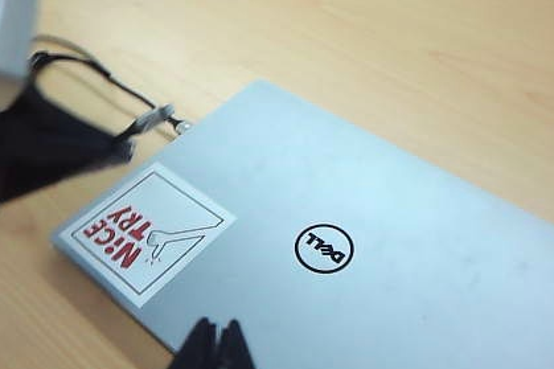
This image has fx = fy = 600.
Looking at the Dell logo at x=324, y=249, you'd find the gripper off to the left in this shot.
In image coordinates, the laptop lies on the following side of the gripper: right.
